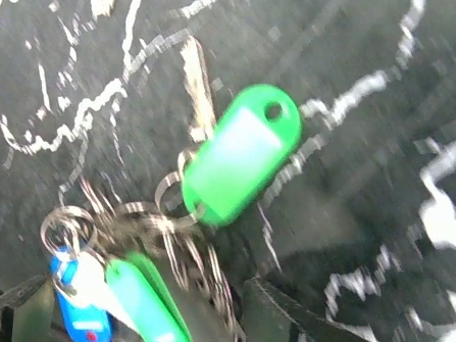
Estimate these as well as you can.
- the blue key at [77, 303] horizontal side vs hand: Left
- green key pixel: [148, 310]
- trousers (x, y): Not in the image
